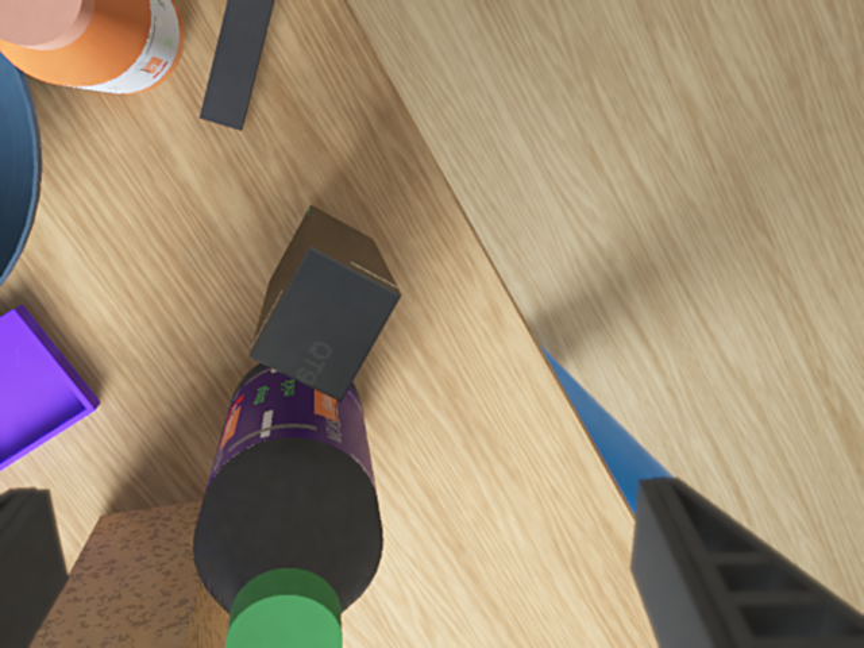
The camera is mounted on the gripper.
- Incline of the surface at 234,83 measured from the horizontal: 0 deg
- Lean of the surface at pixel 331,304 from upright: 90 deg
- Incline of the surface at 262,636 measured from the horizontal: 0 deg
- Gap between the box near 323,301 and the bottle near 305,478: 2 cm
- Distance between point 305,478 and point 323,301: 5 cm
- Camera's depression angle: 74 deg
